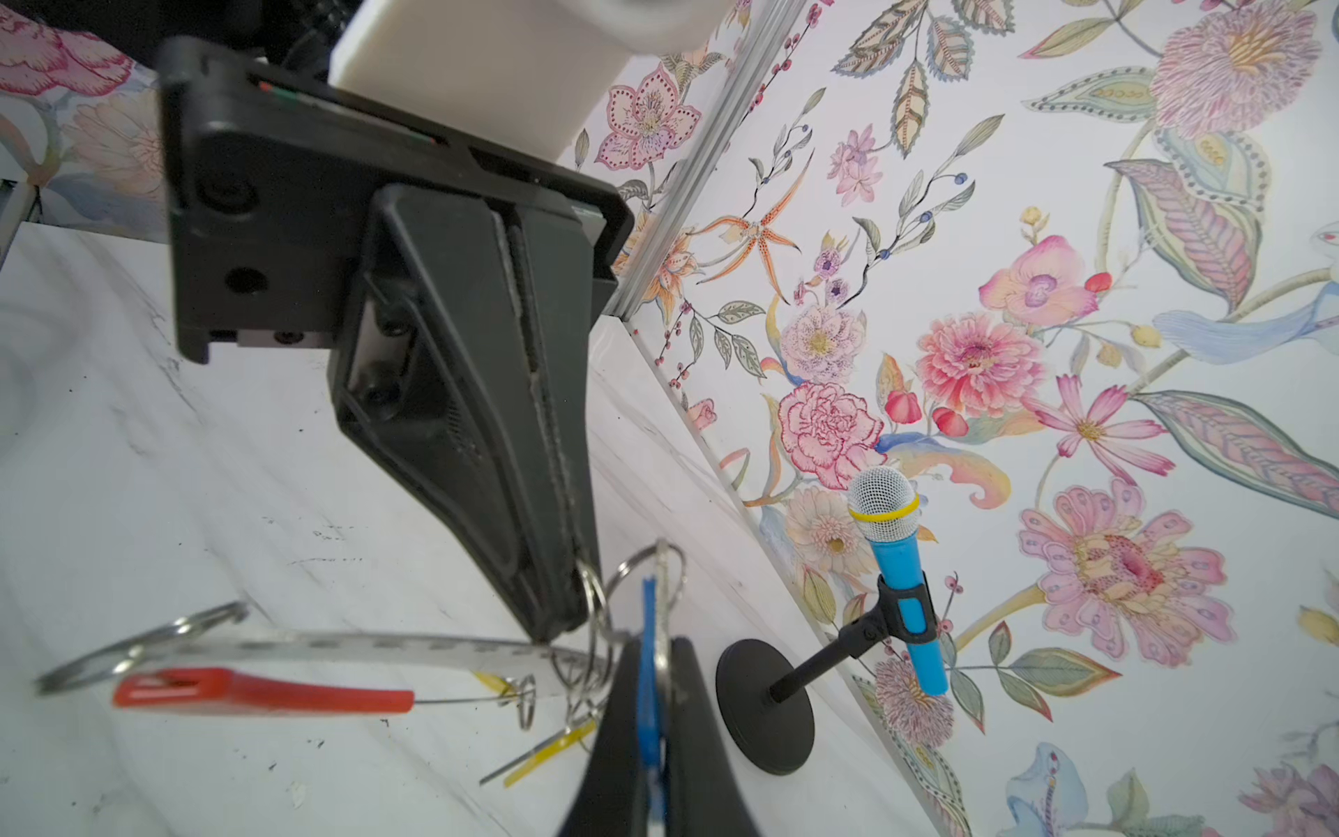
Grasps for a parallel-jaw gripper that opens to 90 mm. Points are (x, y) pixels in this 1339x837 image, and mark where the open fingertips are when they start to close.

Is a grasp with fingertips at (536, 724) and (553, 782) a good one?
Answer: Yes

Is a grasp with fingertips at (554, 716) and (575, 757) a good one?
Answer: Yes

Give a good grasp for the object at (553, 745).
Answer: [[530, 730], [549, 781]]

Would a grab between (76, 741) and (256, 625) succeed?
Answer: Yes

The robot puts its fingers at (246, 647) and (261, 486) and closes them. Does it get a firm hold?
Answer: No

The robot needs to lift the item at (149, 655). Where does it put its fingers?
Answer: [[245, 810], [284, 607]]

